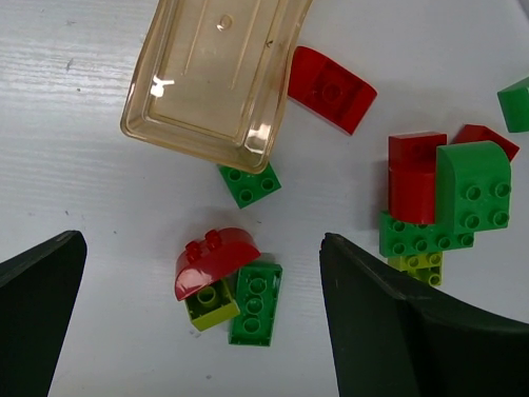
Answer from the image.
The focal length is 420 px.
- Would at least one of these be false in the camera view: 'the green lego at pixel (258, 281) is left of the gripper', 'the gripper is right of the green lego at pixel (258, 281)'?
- Yes.
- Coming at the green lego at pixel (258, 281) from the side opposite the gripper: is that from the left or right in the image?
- Right.
